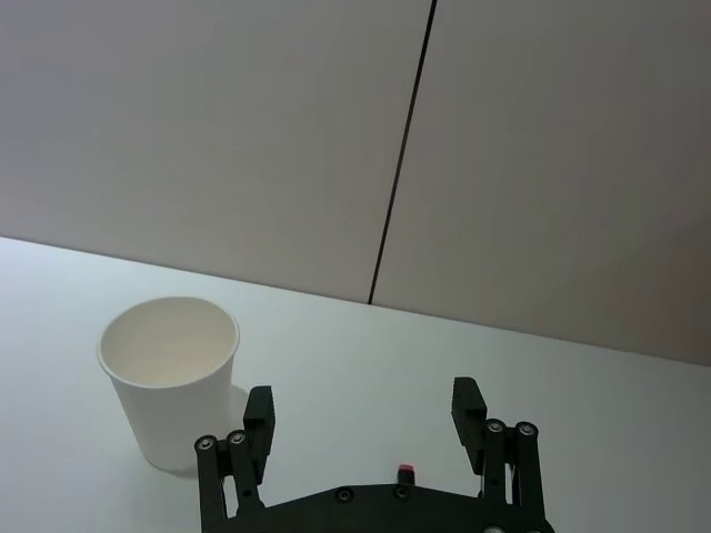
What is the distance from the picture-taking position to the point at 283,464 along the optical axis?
0.354 m

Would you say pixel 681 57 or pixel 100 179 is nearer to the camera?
pixel 681 57

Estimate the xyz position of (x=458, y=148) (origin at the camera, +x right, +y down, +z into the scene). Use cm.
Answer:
(10.0, -11.4, 41.8)

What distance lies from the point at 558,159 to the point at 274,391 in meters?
0.346

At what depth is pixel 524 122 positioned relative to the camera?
0.397 m

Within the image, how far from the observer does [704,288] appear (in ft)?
1.544

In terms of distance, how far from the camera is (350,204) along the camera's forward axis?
1.521 ft

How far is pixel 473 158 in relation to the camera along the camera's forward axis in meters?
0.422

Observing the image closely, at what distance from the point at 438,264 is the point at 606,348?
0.791ft

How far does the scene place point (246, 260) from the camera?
51.8cm

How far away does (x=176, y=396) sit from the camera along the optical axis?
274mm

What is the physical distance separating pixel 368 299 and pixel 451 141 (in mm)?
211

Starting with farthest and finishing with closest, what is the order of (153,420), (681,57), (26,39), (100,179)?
(100,179) → (26,39) → (681,57) → (153,420)

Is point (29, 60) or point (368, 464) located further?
point (29, 60)

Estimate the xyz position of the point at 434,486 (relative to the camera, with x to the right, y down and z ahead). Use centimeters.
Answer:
(6.7, 18.2, 36.0)

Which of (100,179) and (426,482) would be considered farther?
(100,179)

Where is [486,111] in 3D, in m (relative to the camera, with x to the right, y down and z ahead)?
(0.120, -0.141, 0.396)

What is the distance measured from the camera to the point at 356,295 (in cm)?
53.1

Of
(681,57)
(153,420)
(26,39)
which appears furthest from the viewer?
(26,39)

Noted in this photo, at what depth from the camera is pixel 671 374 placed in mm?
513

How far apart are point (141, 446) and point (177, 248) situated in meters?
0.253

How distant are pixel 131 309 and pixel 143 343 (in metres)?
0.032

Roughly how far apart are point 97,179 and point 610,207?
1.769ft
